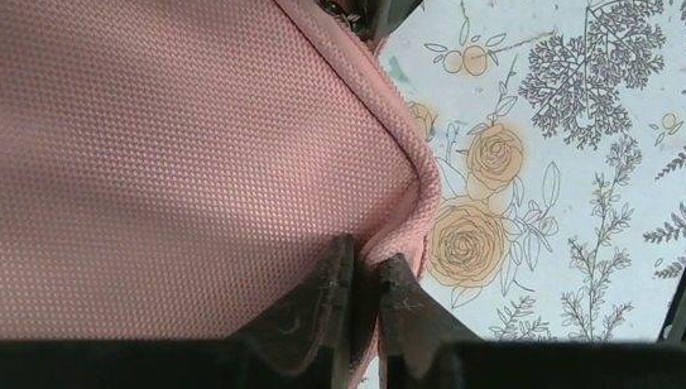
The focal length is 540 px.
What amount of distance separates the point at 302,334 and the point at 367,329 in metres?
0.049

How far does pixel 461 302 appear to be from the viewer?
241mm

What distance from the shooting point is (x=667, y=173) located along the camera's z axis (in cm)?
25.1

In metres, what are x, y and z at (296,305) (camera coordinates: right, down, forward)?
(-0.008, 0.019, 0.097)

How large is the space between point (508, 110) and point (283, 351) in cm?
18.8

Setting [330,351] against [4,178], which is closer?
[330,351]

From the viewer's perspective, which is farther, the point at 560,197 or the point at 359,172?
the point at 560,197

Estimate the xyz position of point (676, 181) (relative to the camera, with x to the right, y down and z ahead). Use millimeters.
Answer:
(161, -6, 252)

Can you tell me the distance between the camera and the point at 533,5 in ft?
0.763

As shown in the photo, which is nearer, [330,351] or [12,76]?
[330,351]

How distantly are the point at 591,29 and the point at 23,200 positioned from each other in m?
0.229

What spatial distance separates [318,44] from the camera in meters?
0.131

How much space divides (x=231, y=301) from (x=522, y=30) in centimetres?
17.2

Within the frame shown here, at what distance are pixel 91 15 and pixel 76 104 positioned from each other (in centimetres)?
2.0

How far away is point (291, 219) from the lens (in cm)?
14.0

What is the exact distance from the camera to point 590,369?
3.3cm

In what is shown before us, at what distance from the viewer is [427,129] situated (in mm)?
231

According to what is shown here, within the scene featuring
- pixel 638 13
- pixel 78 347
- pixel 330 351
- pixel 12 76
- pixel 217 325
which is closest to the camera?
pixel 78 347

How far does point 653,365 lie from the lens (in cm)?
3.2

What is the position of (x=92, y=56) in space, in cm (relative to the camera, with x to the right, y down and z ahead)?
(-5.6, -3.1, 12.4)

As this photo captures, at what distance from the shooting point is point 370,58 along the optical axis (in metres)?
0.138

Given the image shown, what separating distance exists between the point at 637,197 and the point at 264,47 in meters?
0.202

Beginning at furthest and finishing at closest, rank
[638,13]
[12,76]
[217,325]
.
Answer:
[638,13]
[217,325]
[12,76]
